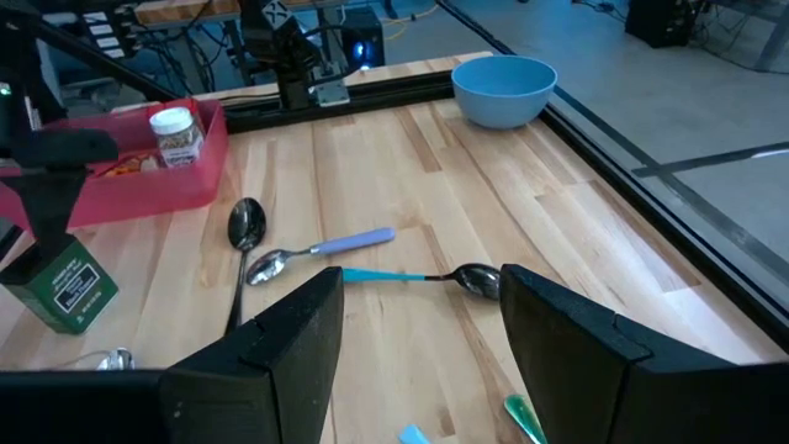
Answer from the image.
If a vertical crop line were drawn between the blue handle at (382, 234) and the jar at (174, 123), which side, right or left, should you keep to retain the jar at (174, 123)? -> left
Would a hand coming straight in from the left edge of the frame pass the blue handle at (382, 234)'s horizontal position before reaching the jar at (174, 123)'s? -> no
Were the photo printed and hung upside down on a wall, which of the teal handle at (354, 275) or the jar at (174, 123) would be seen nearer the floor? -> the jar
